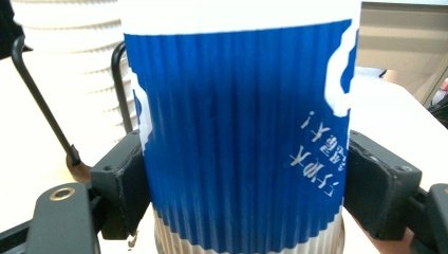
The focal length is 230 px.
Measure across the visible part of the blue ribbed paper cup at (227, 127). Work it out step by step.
Physical span: about 5.4 cm
Edge pixels: (140, 127), (348, 127)
Span in pixels = 348 - 140 = 208 px
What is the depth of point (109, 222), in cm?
6.8
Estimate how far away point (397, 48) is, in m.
1.330
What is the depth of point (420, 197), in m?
0.064
